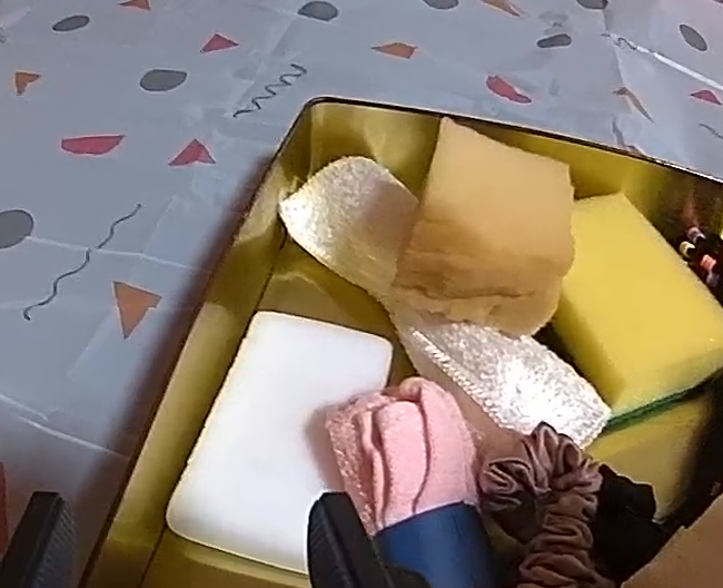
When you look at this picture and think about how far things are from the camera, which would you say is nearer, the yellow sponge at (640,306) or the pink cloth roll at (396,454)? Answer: the pink cloth roll
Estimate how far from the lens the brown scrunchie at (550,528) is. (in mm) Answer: 189 mm
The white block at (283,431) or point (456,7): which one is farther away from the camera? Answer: point (456,7)
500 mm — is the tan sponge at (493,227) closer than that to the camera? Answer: yes
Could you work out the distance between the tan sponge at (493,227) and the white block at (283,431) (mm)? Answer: 99 mm
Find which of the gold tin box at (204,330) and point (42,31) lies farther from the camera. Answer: point (42,31)
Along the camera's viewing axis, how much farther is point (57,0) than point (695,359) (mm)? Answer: 264 mm
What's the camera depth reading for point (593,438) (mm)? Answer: 236 mm
